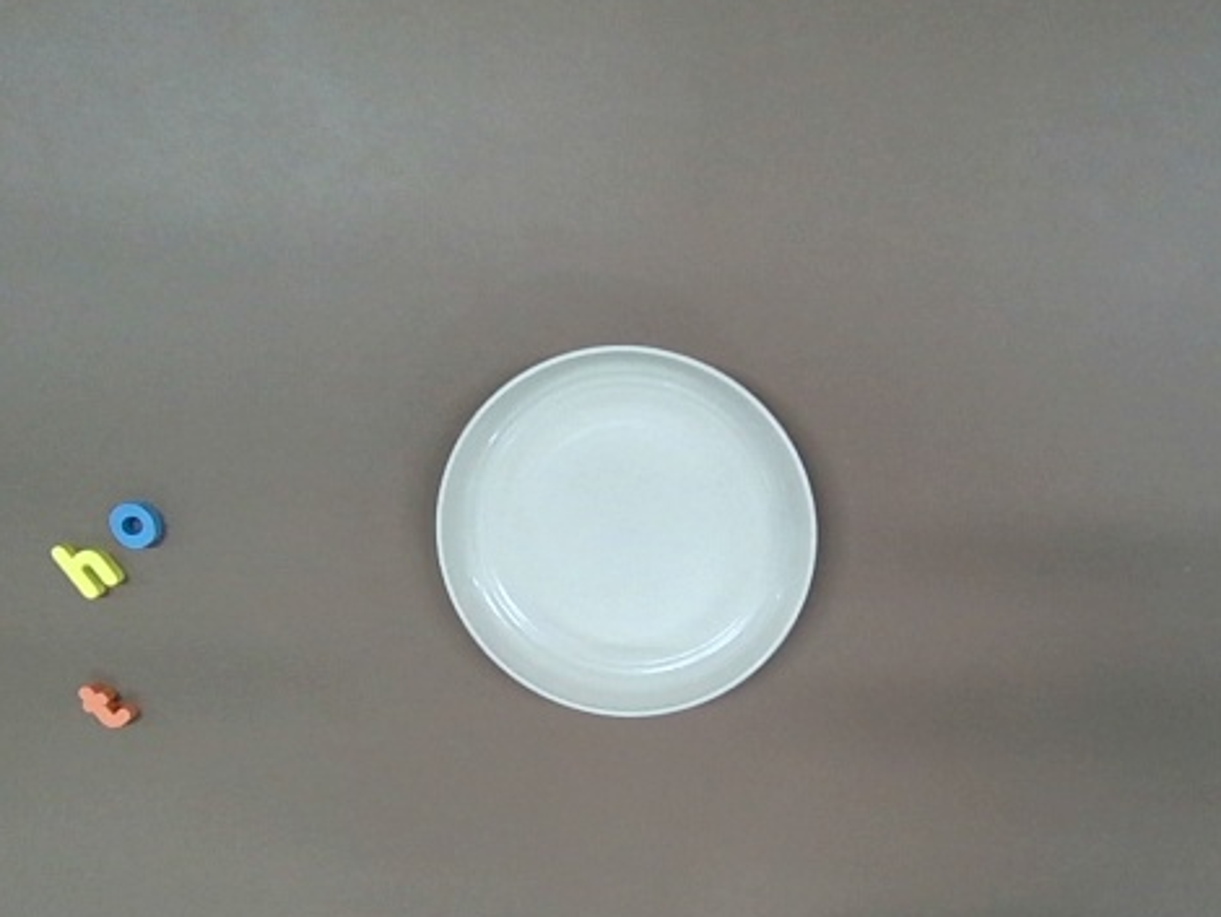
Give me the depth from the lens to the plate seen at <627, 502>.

0.541 metres

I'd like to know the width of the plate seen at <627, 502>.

0.200 metres

